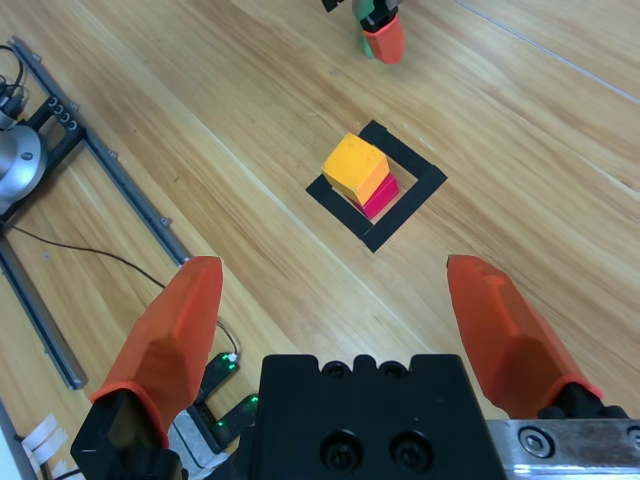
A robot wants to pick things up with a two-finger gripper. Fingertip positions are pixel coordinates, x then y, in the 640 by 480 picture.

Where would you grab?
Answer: [[324, 208], [393, 141]]

